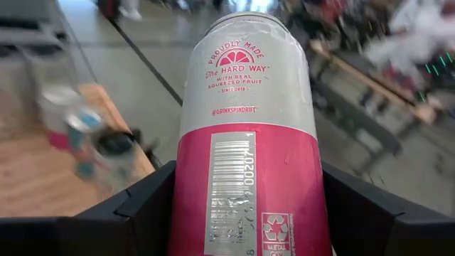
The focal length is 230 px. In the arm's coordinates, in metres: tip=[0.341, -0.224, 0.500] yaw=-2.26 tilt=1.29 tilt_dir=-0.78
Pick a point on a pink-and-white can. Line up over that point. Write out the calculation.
Pink-and-white can: pixel (244, 107)
Spot straight below the gripper: (248, 168)
Gap right in the image ~ -0.014 m
Gap up in the image ~ -0.002 m
Image right, in the arm's axes = (cos(yaw), sin(yaw)) = (cos(-2.26), sin(-2.26)) = (-0.636, -0.772)
Image up, in the arm's axes = (-sin(yaw), cos(yaw)) = (0.772, -0.636)
Move = gap right * image right + gap up * image up = -0.014 * (-0.636, -0.772) + (-0.002) * (0.772, -0.636) = (0.007, 0.012) m
Target = tip + move = (0.341, -0.224) + (0.007, 0.012) = (0.348, -0.212) m
Length of the move = sqrt(0.007**2 + 0.012**2) = 0.014 m
Lined up before moving (within 0.02 m)? 0.014 < 0.02, so yes
